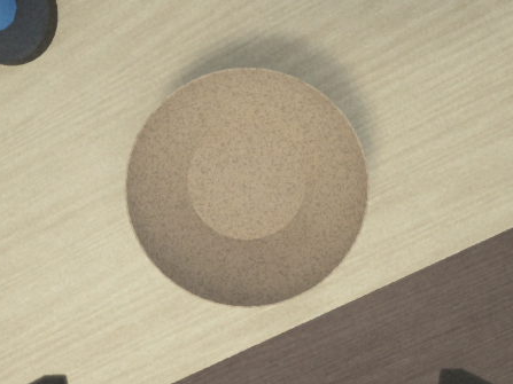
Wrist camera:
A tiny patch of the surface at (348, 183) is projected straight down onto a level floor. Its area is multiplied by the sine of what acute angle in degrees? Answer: 31°.
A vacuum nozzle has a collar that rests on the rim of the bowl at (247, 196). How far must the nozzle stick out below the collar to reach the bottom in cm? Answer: 6.0 cm.
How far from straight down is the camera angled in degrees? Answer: 11°.
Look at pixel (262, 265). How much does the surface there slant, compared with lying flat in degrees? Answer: 52°.
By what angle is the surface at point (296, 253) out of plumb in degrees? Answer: 37°.
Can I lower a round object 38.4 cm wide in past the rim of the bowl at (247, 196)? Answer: No.
